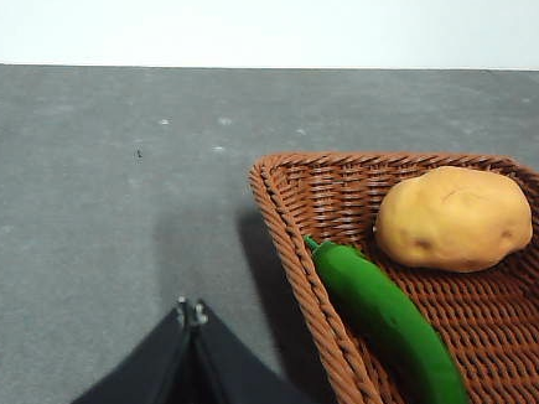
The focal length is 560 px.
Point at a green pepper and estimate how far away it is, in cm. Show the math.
Location: (393, 329)
Opposite edges: (367, 343), (417, 310)
Span in pixels = √((417 − 367)² + (343 − 310)²) = 60 px
Actual span ≈ 3.2 cm
Distance = focal length × actual span ÷ span in pixels = 560 × 3.2 ÷ 60 = 29.9 cm
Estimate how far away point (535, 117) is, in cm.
65.1
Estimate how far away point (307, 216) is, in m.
0.384
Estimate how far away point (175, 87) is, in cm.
68.7
